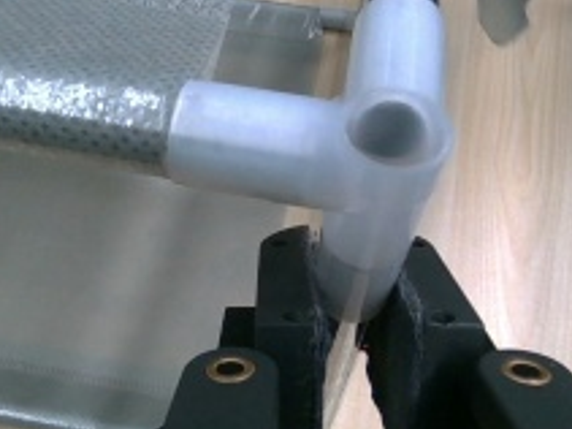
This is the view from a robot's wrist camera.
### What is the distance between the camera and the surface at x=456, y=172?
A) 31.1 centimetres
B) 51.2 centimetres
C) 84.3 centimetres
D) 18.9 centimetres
A

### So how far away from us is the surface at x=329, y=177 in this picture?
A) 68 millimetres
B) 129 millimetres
A

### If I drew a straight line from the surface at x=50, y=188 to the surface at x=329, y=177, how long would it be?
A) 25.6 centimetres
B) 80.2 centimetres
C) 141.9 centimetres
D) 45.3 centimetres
A

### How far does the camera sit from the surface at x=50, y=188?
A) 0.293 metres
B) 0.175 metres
A

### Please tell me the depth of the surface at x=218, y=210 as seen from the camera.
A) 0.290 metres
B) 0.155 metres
A

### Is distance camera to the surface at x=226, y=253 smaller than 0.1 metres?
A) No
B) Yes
A

